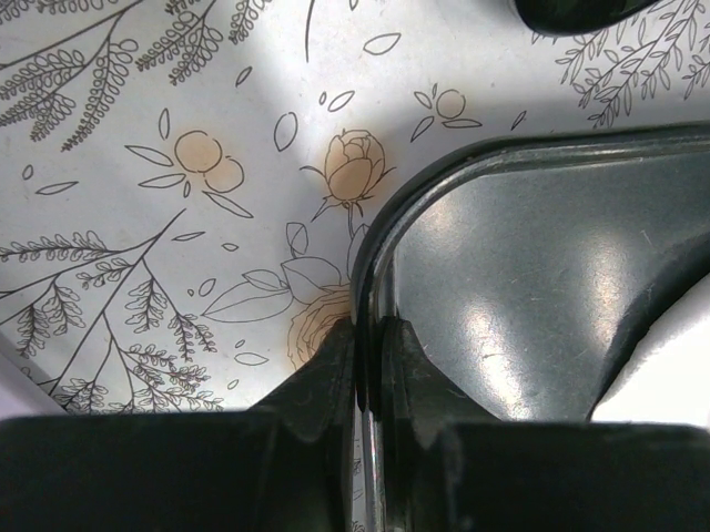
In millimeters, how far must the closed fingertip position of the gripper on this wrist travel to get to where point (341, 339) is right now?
33

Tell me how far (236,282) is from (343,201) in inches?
1.48

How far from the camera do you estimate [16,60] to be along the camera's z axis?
0.331 feet

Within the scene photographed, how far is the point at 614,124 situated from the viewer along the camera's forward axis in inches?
5.22

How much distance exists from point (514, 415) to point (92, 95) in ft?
0.575

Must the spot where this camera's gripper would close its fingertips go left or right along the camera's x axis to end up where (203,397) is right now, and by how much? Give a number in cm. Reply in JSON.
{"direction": "left", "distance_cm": 5.5}

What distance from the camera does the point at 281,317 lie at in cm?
14.4

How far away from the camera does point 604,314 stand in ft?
0.562

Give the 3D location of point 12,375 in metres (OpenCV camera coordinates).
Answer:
(-0.087, 0.028, 0.126)

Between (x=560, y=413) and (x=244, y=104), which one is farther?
(x=560, y=413)

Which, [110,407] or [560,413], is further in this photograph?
[560,413]

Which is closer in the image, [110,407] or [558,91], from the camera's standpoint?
[558,91]

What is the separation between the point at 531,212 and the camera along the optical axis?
0.472 ft

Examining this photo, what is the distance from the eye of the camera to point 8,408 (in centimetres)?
12.8

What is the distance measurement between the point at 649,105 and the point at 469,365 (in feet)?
0.329

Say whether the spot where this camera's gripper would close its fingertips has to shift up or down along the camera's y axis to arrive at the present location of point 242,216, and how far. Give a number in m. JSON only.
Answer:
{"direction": "up", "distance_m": 0.033}

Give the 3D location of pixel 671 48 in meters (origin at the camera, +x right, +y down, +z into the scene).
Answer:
(0.086, -0.059, 0.124)

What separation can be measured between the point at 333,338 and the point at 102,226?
6.3 cm

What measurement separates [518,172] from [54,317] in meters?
0.134

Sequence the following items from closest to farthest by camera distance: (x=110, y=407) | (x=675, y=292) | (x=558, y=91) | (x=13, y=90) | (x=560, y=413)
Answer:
(x=13, y=90), (x=558, y=91), (x=110, y=407), (x=675, y=292), (x=560, y=413)

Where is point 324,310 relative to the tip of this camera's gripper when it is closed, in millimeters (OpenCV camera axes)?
(-16, -7, -3)

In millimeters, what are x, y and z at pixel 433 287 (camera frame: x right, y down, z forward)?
(25, 7, 150)

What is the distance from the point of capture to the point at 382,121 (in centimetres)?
12.1

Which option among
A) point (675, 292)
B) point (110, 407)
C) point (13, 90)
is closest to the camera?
point (13, 90)

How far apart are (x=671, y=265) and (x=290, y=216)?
138 millimetres

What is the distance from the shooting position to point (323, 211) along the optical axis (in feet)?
0.425

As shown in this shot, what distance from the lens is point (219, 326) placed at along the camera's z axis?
14.1cm
